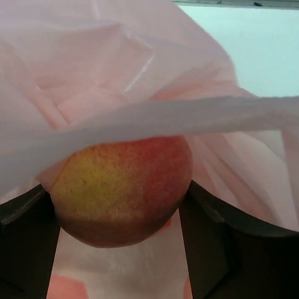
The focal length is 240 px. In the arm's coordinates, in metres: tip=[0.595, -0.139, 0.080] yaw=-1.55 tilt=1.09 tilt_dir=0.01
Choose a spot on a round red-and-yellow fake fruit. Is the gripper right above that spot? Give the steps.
Round red-and-yellow fake fruit: pixel (121, 187)
Where the gripper would land: (122, 180)
Gap right in the image ~ 0.001 m
Gap up in the image ~ -0.008 m
Image right, in the arm's axes = (cos(yaw), sin(yaw)) = (cos(-1.55), sin(-1.55)) = (0.021, -1.000)
Image up, in the arm's axes = (-sin(yaw), cos(yaw)) = (1.000, 0.021)
Move = gap right * image right + gap up * image up = 0.001 * (0.021, -1.000) + (-0.008) * (1.000, 0.021) = (-0.008, -0.001) m
Target = tip + move = (0.595, -0.139) + (-0.008, -0.001) = (0.587, -0.140) m
Length of the move = sqrt((-0.008)**2 + (-0.001)**2) = 0.008 m
Lined up (within 0.02 m)? 0.008 < 0.02, so yes
